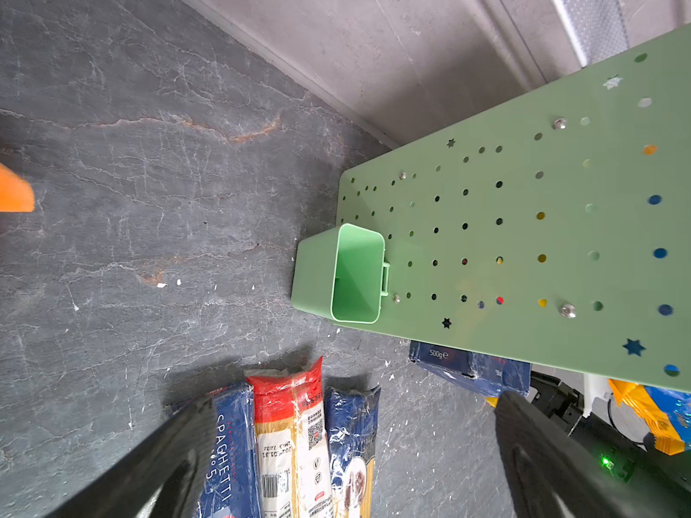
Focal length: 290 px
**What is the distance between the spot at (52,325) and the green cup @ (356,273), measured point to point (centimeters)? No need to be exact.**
26 cm.

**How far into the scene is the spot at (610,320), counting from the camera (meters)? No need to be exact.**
0.17 m.

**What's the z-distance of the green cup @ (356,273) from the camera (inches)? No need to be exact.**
14 in.

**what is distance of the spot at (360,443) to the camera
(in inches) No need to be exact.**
15 in.

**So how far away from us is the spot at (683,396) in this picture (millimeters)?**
191 mm.

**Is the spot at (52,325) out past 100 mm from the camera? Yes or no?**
Yes.

